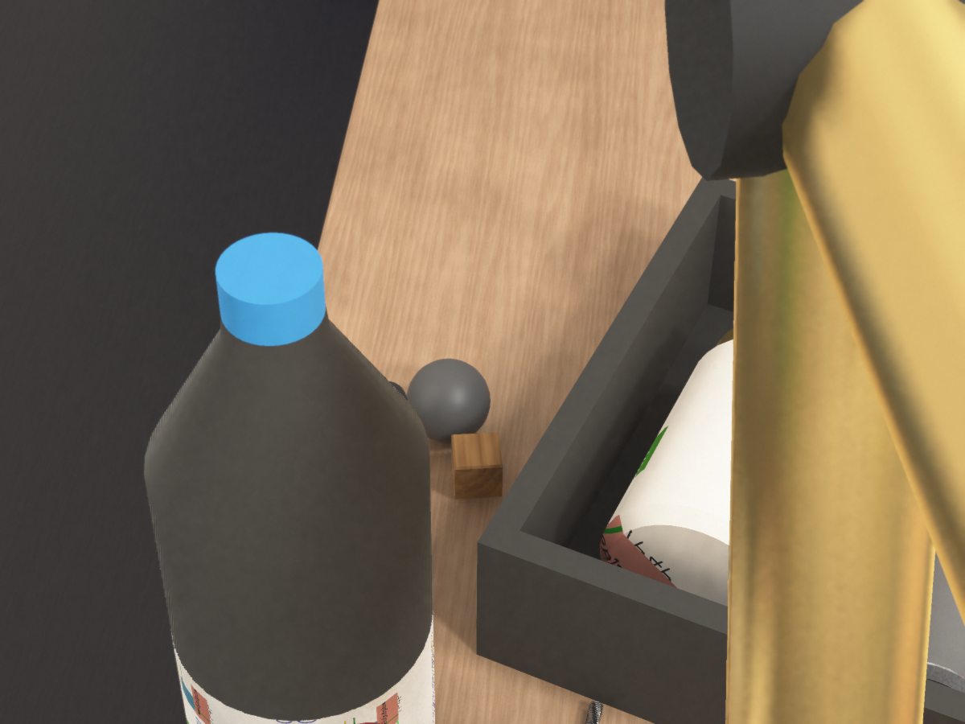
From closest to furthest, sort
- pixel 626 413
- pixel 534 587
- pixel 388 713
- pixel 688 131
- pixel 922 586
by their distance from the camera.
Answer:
pixel 688 131, pixel 922 586, pixel 388 713, pixel 534 587, pixel 626 413

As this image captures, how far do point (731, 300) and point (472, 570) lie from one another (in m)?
0.21

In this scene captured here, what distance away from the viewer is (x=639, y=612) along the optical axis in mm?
759

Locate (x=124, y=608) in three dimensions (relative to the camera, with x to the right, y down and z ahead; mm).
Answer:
(-347, 239, 1866)

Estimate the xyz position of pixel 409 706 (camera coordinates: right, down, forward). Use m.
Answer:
(-0.024, 0.116, 0.646)

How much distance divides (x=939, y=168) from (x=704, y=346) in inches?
22.22

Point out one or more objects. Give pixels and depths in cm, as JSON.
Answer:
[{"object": "bottle", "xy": [293, 513], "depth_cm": 55.9}]

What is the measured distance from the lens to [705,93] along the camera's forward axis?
46.0 centimetres

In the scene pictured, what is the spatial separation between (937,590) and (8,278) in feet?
5.25

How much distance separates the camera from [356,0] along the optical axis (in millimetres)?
2597

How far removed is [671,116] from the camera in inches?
43.15

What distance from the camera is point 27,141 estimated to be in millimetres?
2377

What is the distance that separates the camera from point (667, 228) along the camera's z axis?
3.370 ft

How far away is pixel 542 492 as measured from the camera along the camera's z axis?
0.79m

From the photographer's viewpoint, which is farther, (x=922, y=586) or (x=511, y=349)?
(x=511, y=349)

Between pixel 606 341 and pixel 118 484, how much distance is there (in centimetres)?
120.8

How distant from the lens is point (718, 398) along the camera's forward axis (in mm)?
816

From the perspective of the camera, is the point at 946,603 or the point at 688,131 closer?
the point at 688,131
